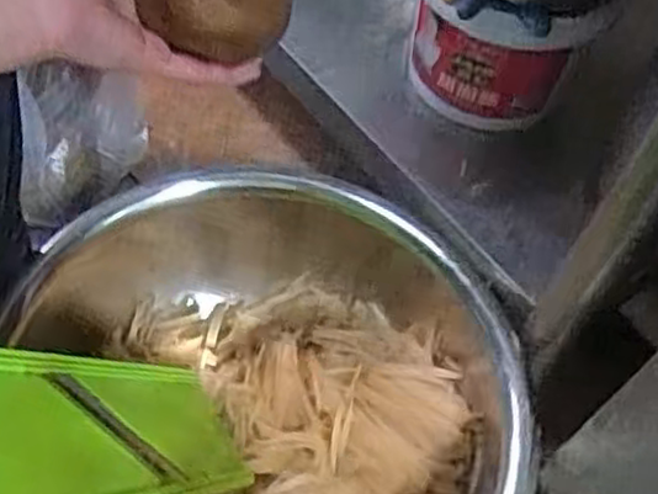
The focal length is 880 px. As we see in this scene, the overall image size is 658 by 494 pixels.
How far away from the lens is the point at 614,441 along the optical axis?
63.9 centimetres

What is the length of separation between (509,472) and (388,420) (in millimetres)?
141

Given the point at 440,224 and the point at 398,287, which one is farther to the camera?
the point at 398,287

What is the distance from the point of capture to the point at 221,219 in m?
1.122

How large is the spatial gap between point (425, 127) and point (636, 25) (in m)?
0.271

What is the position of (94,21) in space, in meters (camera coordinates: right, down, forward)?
(-0.136, -0.131, 0.499)

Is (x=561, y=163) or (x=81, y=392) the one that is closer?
(x=81, y=392)

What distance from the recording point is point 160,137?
114.2cm

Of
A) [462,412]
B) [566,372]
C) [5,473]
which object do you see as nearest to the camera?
[5,473]

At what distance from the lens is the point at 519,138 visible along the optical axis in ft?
2.837

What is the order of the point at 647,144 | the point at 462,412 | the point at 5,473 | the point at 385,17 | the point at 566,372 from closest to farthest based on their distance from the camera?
the point at 5,473
the point at 647,144
the point at 462,412
the point at 566,372
the point at 385,17

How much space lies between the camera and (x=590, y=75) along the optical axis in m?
0.766

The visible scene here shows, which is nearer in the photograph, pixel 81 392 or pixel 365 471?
pixel 81 392

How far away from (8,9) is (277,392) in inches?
18.33

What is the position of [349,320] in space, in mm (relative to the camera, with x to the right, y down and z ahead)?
(21, 77, 918)

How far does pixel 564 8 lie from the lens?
0.715 metres

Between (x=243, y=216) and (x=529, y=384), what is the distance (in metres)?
0.469

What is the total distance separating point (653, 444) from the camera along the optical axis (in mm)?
602

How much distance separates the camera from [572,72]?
0.772 metres

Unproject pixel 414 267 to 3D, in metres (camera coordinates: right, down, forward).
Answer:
(0.097, 0.024, 1.016)

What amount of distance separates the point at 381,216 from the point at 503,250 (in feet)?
0.395

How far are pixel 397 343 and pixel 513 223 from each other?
0.168 metres

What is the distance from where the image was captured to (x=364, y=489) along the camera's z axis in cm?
82.2
